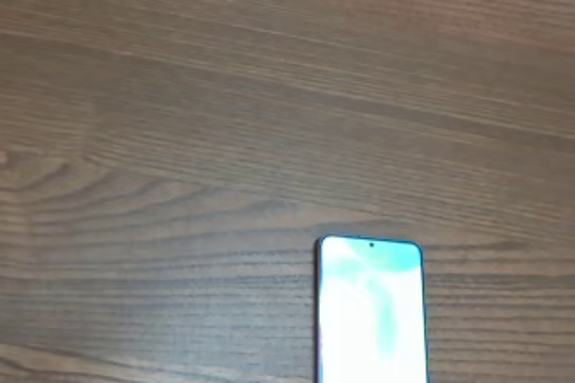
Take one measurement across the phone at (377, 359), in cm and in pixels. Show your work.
Actual span ~ 7.3 cm
Opposite edges: (318, 359), (426, 359)
Span in the image = 426 - 318 = 108 px
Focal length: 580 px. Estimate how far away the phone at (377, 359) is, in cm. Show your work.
Depth = focal length * actual span / span in the image = 580 * 7.3 / 108 = 39.2 cm
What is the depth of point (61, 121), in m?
0.39
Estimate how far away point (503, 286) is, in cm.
41.4
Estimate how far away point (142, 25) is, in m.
0.42
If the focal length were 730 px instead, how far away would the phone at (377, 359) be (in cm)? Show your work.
Depth = focal length * actual span / span in the image = 730 * 7.3 / 108 = 49.3 cm
